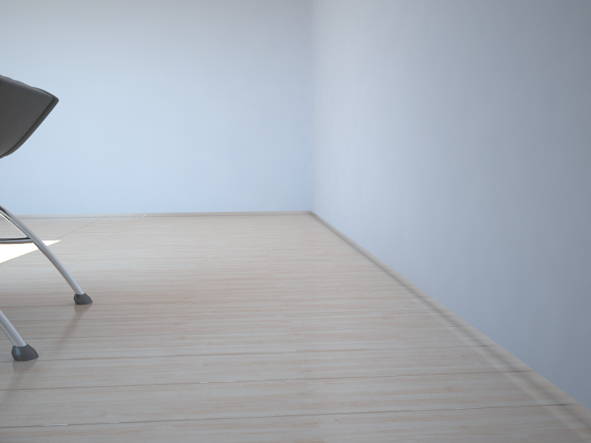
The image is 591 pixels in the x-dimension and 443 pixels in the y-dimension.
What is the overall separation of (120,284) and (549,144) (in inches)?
87.9

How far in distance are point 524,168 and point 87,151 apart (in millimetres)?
5684

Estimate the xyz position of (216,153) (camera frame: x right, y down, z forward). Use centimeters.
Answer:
(-88, -76, 675)

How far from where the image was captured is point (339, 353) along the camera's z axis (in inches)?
79.1

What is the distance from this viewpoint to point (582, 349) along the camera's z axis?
1491 millimetres

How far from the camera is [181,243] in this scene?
4.64 m

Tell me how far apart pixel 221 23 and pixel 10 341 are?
16.9 feet

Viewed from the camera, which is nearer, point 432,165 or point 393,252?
point 432,165

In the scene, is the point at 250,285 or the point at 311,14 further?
the point at 311,14

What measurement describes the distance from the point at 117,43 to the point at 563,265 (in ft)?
19.5

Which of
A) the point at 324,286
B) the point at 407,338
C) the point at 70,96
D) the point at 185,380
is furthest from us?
the point at 70,96

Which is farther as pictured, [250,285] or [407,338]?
[250,285]

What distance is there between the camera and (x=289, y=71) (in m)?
6.73

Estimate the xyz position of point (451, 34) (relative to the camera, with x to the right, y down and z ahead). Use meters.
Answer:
(0.60, -0.72, 2.37)

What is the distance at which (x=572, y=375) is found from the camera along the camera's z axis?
1.54m

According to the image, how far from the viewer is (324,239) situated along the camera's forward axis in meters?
4.80

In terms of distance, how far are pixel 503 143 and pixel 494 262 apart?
39 centimetres

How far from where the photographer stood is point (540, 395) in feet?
5.43

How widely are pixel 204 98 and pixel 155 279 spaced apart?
3821 millimetres

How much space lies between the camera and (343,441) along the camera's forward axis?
4.55 feet

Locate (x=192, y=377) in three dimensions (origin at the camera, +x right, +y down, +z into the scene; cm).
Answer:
(-31, 46, 179)

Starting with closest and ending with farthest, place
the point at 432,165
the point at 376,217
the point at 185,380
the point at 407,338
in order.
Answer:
the point at 185,380 < the point at 407,338 < the point at 432,165 < the point at 376,217

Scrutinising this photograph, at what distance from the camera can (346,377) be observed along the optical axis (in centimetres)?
179
